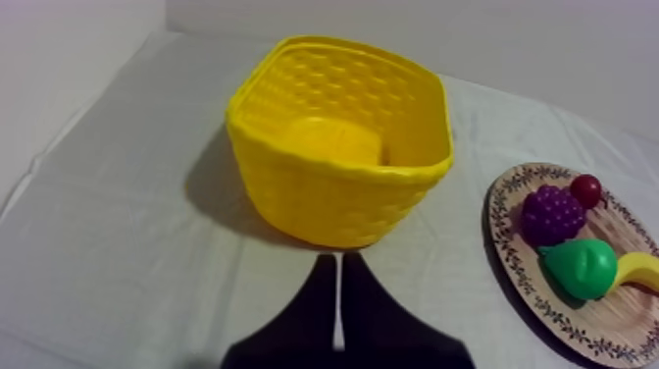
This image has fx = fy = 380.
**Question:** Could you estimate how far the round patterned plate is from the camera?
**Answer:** Roughly 31.7 centimetres.

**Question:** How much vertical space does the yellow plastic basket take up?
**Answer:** It's 11.8 centimetres tall.

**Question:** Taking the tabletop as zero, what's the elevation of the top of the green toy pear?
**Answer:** Its top is 6.5 centimetres up.

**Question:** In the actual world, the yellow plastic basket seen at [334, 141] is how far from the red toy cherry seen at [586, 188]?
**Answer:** ~35.5 centimetres

